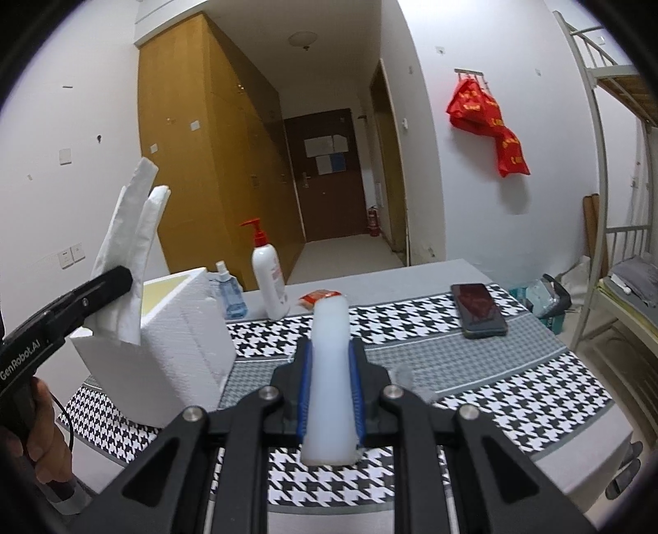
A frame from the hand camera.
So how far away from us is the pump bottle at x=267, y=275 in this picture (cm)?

about 45.2 cm

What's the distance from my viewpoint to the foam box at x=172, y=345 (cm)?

about 22.8 cm

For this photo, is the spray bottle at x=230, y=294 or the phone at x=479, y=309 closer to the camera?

the phone

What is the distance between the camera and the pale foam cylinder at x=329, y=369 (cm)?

about 11.2 cm

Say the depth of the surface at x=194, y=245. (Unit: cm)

about 149.5 cm

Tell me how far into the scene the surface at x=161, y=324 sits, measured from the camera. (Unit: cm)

about 21.7 cm

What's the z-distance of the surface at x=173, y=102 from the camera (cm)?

about 109.6 cm

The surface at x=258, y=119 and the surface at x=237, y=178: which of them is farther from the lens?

the surface at x=258, y=119

